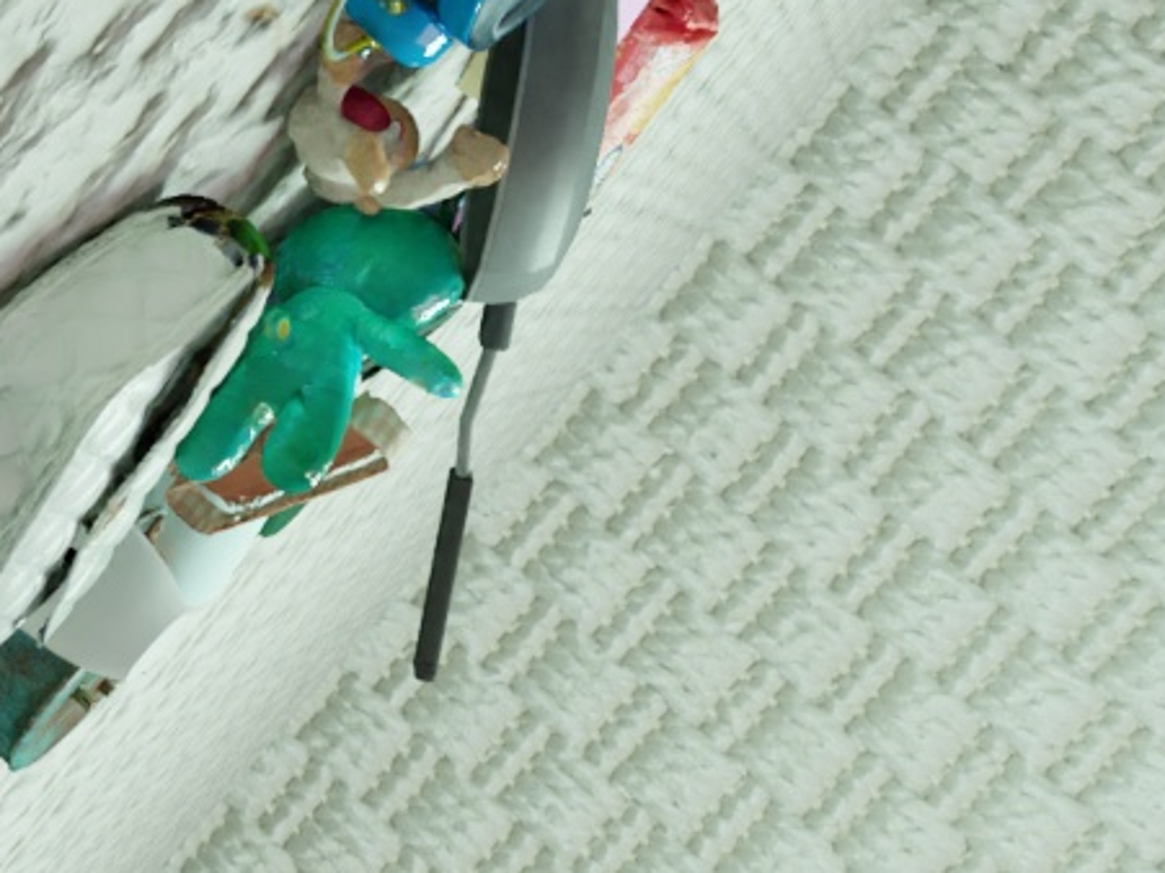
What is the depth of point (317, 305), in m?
1.09
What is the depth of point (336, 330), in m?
0.97
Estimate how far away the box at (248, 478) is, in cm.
110.9
